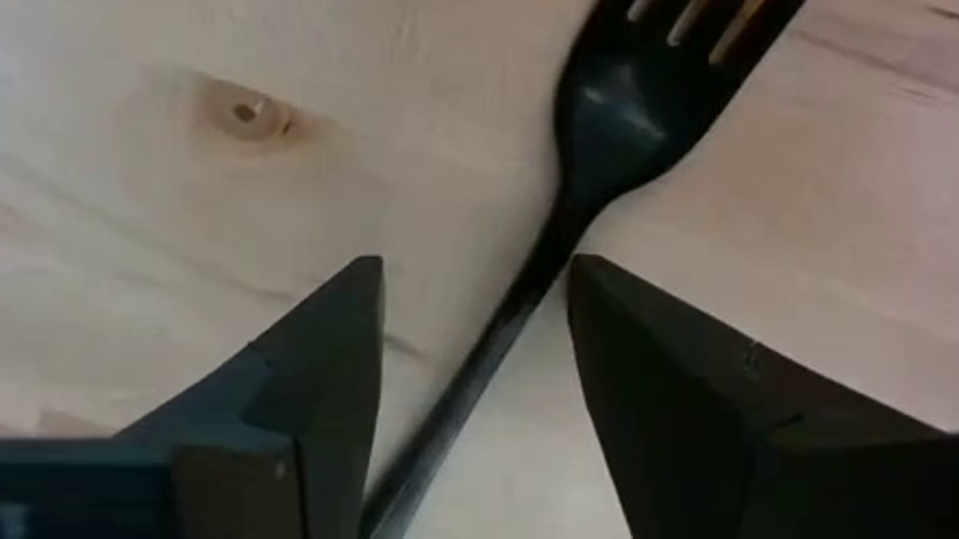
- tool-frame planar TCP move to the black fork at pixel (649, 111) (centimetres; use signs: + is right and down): [+1.9, -3.0]
